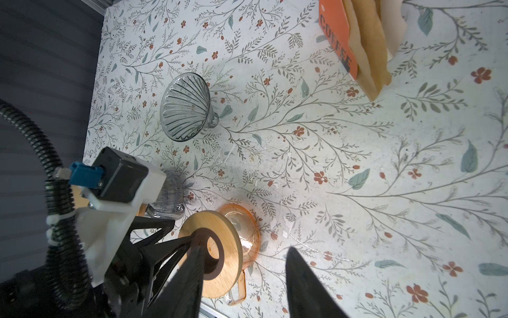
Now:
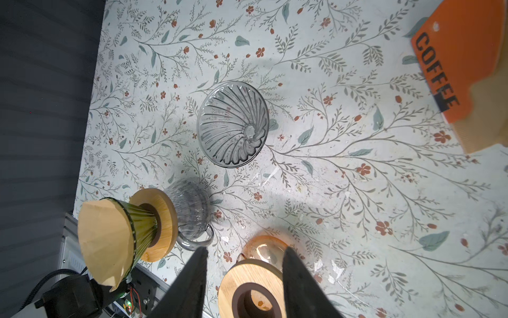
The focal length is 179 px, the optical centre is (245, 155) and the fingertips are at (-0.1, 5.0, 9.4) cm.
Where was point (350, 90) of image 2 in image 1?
[282, 70]
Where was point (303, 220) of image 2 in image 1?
[258, 185]
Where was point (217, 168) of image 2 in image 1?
[188, 156]
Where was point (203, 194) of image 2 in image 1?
[178, 180]
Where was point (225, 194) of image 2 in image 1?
[196, 176]
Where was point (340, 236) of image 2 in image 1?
[287, 192]
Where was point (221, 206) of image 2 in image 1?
[193, 188]
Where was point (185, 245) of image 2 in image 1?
[155, 216]
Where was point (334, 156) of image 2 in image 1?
[276, 125]
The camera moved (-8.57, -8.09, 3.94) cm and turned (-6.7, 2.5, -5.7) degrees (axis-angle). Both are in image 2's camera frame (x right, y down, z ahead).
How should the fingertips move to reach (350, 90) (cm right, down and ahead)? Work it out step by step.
Match in image 1: (282, 70)
Lens distortion: small
Corrected for the turn = (282, 70) rotated by (6.7, -2.5, 5.7) degrees = (286, 48)
Parallax in x = 286 - 350 = -64 px
Pixels from centre = 286 - 245 = 41 px
Depth = (focal length · move right - pixels from centre · move ahead) / parallax = (179 · (-8.57) - 41 · 3.94) / (-64) = (-1534.03 - 161.54) / (-64) = -1695.57 / (-64) = 26.5 cm
Right of the camera ≈ 15.7 cm
Down from the camera ≈ -8.9 cm
From the fingertips = (right, down, depth) - fingertips = (15.7, -8.9, 26.5) - (-0.1, 5.0, 9.4) = (15.8, -13.9, 17.1) cm
Between the fingers? no
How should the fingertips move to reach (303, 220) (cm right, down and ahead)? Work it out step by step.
Match in image 1: (258, 185)
Lens distortion: small
Corrected for the turn = (258, 185) rotated by (6.7, -2.5, 5.7) degrees = (248, 165)
Parallax in x = 248 - 303 = -55 px
Pixels from centre = 248 - 245 = 3 px
Depth = (focal length · move right - pixels from centre · move ahead) / parallax = (179 · (-8.57) - 3 · 3.94) / (-55) = (-1534.03 - 11.82) / (-55) = -1545.85 / (-55) = 28.1 cm
Right of the camera ≈ 9.2 cm
Down from the camera ≈ 9.6 cm
From the fingertips = (right, down, depth) - fingertips = (9.2, 9.6, 28.1) - (-0.1, 5.0, 9.4) = (9.3, 4.6, 18.7) cm
Between the fingers? no
